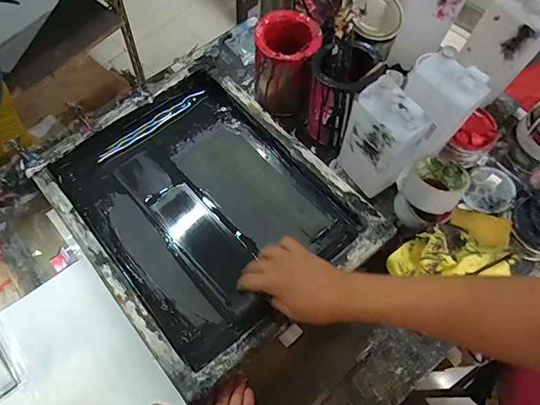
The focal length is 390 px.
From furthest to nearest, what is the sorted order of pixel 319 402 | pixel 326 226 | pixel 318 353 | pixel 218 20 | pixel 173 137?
pixel 218 20
pixel 318 353
pixel 173 137
pixel 326 226
pixel 319 402

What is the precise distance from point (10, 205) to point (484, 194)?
0.85 metres

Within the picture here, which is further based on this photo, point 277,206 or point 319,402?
point 277,206

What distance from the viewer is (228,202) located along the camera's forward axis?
684 millimetres

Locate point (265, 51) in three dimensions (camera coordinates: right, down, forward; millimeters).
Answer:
(-8, -246, 659)

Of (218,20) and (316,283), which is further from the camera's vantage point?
(218,20)

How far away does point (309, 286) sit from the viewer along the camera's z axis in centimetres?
45.1

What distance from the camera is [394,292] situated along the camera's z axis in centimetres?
41.1

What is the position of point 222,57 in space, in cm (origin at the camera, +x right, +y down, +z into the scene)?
(-10.3, -31.0, 85.5)

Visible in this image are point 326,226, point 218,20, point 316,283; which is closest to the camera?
point 316,283

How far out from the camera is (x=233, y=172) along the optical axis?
710 mm

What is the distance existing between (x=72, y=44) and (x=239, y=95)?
34.82 inches

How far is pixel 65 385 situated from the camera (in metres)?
0.56

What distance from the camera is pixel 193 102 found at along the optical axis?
0.80 m

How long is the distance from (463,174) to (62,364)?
27.35 inches

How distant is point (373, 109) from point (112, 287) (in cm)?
45.3

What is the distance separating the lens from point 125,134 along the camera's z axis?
2.403ft

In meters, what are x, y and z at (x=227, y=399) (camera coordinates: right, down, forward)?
(-0.059, 0.274, 0.533)

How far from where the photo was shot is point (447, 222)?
0.67 meters

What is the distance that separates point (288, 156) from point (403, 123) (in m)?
0.23

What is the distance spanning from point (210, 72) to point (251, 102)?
118mm

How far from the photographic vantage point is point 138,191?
693 mm

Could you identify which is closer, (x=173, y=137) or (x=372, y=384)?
(x=372, y=384)
